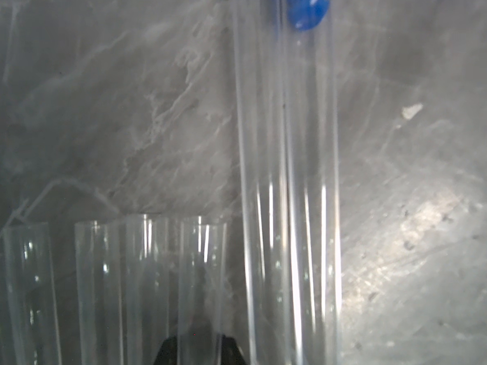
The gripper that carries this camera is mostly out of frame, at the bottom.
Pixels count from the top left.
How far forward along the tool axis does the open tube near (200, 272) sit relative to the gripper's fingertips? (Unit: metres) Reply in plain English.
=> Looking down the gripper's axis, the fingertips are behind the open tube near (200, 272) by 0.018 m.
